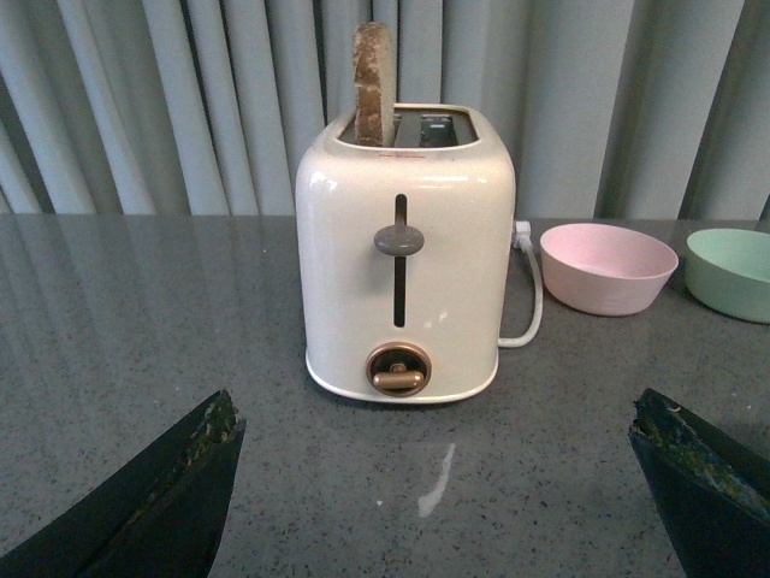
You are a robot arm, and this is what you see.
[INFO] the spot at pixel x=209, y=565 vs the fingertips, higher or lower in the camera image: lower
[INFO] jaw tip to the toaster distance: 0.151 m
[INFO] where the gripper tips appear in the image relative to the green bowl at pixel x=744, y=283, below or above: below
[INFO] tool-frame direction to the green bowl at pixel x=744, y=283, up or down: down
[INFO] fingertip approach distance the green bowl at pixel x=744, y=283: 0.263 m
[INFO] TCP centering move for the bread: left: 0.015 m, up: 0.054 m
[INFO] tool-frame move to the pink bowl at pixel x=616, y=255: right: 0.223 m, down: 0.134 m, forward: 0.354 m
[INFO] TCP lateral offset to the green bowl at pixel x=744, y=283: right: 0.285 m
